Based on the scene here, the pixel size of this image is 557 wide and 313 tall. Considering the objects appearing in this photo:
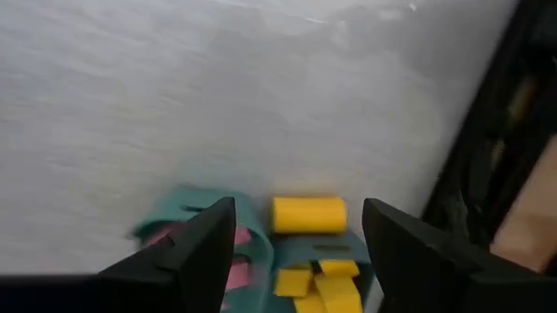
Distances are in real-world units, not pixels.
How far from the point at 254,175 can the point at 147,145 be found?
3.68 inches

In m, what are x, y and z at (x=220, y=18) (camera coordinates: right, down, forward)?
(-0.042, -0.100, 0.221)

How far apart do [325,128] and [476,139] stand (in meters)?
0.137

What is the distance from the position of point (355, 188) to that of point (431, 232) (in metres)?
0.223

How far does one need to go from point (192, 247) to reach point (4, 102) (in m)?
0.247

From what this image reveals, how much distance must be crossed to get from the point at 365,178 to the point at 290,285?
0.120 meters

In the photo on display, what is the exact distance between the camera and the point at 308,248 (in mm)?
246

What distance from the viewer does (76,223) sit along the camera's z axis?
10.69 inches

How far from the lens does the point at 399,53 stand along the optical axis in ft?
0.813

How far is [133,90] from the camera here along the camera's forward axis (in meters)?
0.233

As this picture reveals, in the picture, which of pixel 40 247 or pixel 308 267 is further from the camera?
pixel 40 247

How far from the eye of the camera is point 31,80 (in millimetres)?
220

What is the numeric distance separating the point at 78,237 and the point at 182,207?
5.02 inches

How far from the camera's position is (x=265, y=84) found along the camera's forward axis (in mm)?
245

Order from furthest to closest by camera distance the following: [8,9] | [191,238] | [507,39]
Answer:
[507,39]
[8,9]
[191,238]

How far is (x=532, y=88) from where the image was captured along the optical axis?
10.03 inches

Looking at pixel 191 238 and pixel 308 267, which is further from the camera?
pixel 308 267

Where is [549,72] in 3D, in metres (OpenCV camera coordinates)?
(0.221, -0.069, 0.250)

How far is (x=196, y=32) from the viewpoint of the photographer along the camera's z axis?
22.3cm

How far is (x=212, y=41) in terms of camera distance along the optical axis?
0.227m

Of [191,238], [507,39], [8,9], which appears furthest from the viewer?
[507,39]

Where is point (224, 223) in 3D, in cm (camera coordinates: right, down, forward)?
(-1.4, 1.8, 8.2)

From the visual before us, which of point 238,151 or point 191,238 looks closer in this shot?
point 191,238
